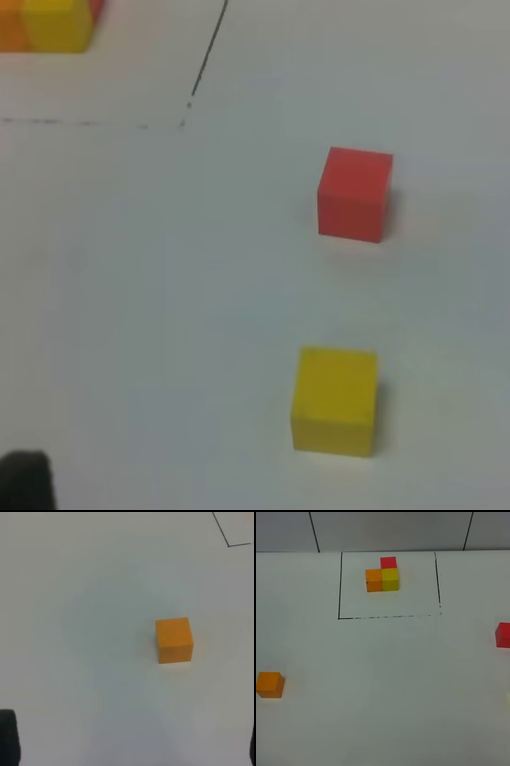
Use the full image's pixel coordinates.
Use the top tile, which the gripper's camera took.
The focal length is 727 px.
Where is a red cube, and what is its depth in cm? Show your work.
Location: (355, 195)
Endpoints: (348, 238), (358, 150)
Size in the image = sqrt((358 - 348)^2 + (238 - 150)^2) = 89 px
Physical size ≈ 5.3 cm
Distance = focal length * physical size / size in the image = 727 * 5.3 / 89 = 43.3 cm
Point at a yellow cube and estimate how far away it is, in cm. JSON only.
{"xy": [334, 401], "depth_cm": 34.4}
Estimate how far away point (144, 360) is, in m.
0.404
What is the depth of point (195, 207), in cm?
47.2
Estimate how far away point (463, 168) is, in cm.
47.4
